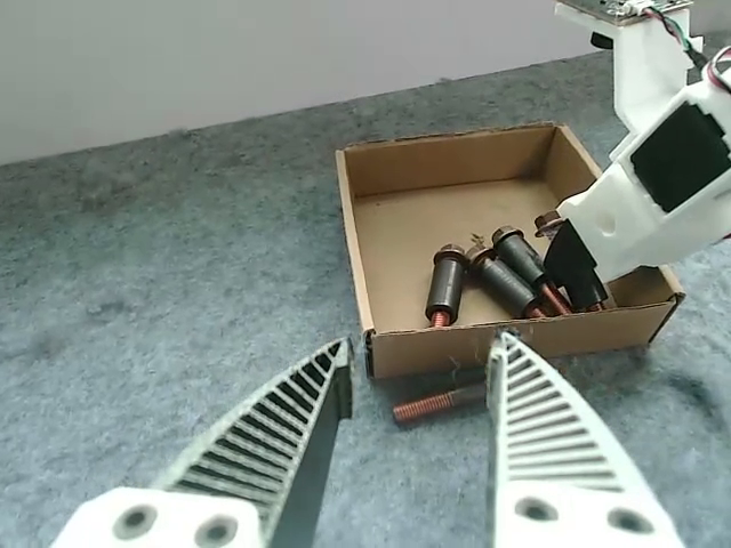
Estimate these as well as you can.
Q: how far away is pixel (623, 43) from the camera in this shot
Round it. Reply in plain English.
A: The image puts pixel (623, 43) at a depth of 9 inches.
Q: What distance is there between pixel (94, 241) and pixel (586, 31)? Round it. Reply in plain English.
A: Pixel (94, 241) and pixel (586, 31) sit about 19 inches from each other.
Q: Can you tell how far pixel (586, 31) is from the camera? Round it. Reply in plain English.
A: Pixel (586, 31) is at a depth of 20 inches.
